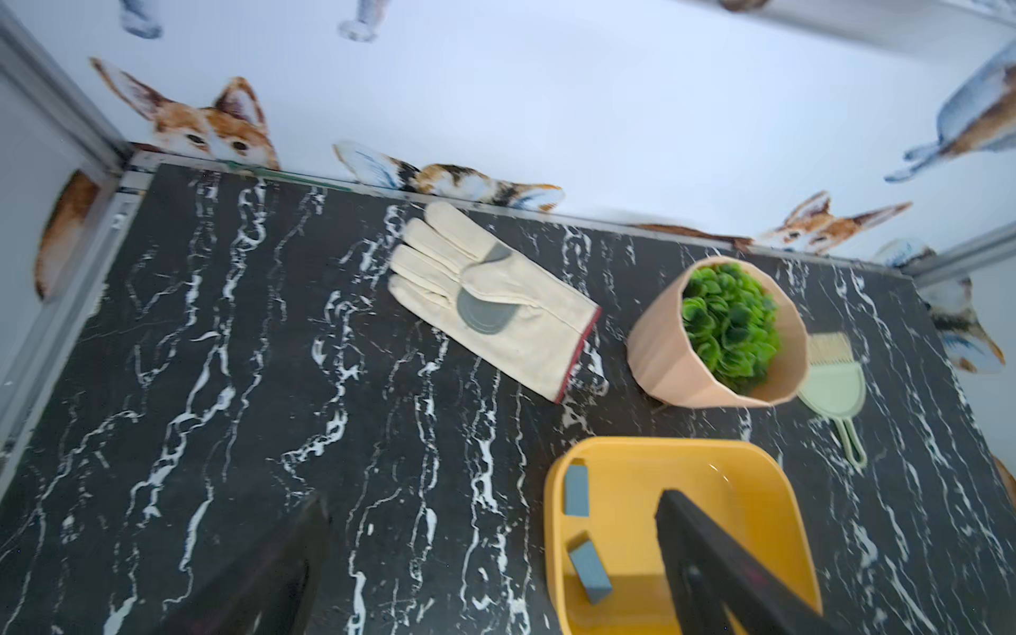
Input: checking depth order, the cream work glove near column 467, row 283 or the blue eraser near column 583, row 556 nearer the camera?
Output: The blue eraser, by the look of it.
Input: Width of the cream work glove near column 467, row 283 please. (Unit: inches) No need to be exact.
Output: Something like 5 in.
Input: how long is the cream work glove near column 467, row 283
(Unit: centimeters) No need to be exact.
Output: I'd guess 24 cm.
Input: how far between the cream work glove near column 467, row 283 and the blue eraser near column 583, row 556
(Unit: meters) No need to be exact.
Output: Straight line: 0.28 m.
